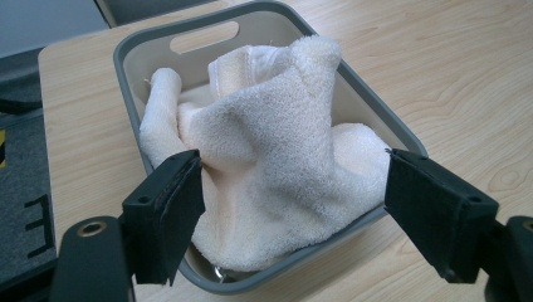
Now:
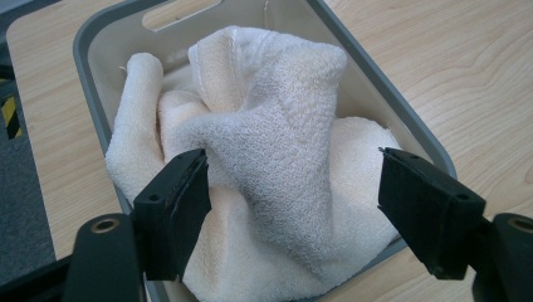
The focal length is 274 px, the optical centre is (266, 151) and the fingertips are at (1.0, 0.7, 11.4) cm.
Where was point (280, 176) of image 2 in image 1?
[296, 120]
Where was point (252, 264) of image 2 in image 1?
[258, 229]
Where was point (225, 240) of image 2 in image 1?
[233, 216]
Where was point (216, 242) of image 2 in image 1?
[225, 216]
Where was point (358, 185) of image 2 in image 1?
[351, 161]
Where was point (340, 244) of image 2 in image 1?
[340, 180]
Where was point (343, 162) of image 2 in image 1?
[337, 145]
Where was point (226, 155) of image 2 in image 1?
[252, 111]
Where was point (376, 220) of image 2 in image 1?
[367, 180]
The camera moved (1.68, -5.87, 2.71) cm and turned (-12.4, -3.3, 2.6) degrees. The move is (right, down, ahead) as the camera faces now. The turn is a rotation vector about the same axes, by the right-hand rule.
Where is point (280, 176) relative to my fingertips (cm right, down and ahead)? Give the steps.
Match in image 1: (296, 120)
Lens distortion: small
Corrected for the turn = (296, 120) rotated by (12.4, 3.3, -2.6) degrees = (311, 55)
Disparity in y = 55 - 176 = -121 px
Pixels from centre = 55 - 151 = -96 px
Depth = (focal length * move down - pixels from centre * move ahead) / disparity = (274 * (-5.87) - (-96) * 2.71) / (-121) = (-1608.38 - (-260.16)) / (-121) = -1348.22 / (-121) = 11.1 cm
Right of the camera = (x - centre x) * depth / focal length = (280 - 266) * 11.1 / 274 = 0.6 cm
Down from the camera = (y - centre y) * depth / focal length = (176 - 151) * 11.1 / 274 = 1.0 cm
Offset = (right, down, depth) - fingertips = (0.6, 1.0, 11.1) - (1.0, 0.7, 11.4) = (-0.4, 0.3, -0.3) cm
Is that point where the fingertips would close? yes
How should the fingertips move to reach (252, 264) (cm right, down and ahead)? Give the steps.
Match in image 1: (258, 229)
Lens distortion: small
Corrected for the turn = (258, 229) rotated by (12.4, 3.3, -2.6) degrees = (276, 168)
Disparity in y = 168 - 264 = -96 px
Pixels from centre = 168 - 151 = 17 px
Depth = (focal length * move down - pixels from centre * move ahead) / disparity = (274 * (-5.87) - 17 * 2.71) / (-96) = (-1608.38 - 46.07) / (-96) = -1654.45 / (-96) = 17.2 cm
Right of the camera = (x - centre x) * depth / focal length = (252 - 266) * 17.2 / 274 = -0.9 cm
Down from the camera = (y - centre y) * depth / focal length = (264 - 151) * 17.2 / 274 = 7.1 cm
Offset = (right, down, depth) - fingertips = (-0.9, 7.1, 17.2) - (1.0, 0.7, 11.4) = (-1.9, 6.4, 5.8) cm
Is that point where the fingertips would close? no
